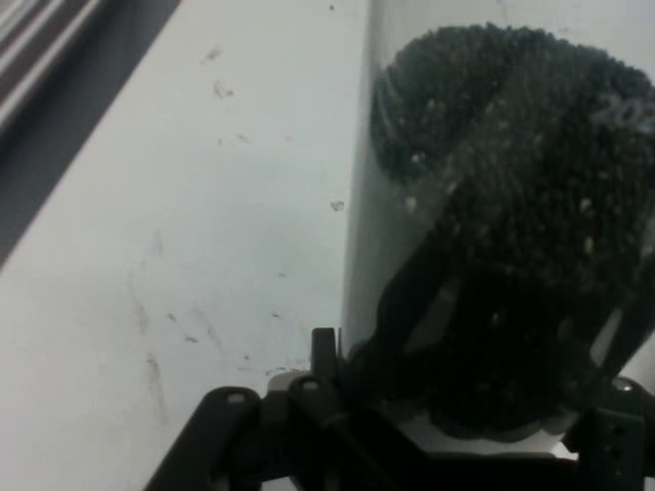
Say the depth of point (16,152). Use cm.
~49.4 cm
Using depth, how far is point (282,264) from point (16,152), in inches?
~12.0 in
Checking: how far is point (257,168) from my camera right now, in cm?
~34.5 cm
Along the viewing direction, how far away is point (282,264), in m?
~0.305 m
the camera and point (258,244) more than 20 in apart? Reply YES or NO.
NO
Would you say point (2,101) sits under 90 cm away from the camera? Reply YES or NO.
YES
